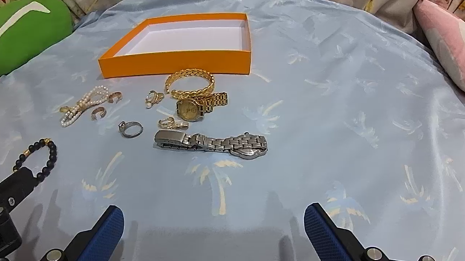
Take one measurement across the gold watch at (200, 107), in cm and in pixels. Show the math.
Real size: about 5.1 cm
Endpoints: (176, 111), (226, 103)
Size in pixels = sqrt((226 - 176)^2 + (111 - 103)^2) = 51 px
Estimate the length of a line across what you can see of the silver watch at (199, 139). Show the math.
Real size: about 9.2 cm
Endpoints: (156, 134), (267, 148)
Size in pixels = sqrt((267 - 156)^2 + (148 - 134)^2) = 112 px
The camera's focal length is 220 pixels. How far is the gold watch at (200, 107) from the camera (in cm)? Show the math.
Distance from the camera = focal length * real size / size in pixels = 220 * 5.1 / 51 = 22.0 cm
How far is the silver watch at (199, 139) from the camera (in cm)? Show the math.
Distance from the camera = focal length * real size / size in pixels = 220 * 9.2 / 112 = 18.1 cm
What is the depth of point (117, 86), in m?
0.267
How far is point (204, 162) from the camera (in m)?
0.172
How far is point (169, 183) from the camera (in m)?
0.160
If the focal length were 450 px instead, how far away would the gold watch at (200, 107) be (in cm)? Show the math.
Distance from the camera = focal length * real size / size in pixels = 450 * 5.1 / 51 = 45.0 cm
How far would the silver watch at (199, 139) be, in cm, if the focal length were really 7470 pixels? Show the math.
Distance from the camera = focal length * real size / size in pixels = 7470 * 9.2 / 112 = 613.6 cm
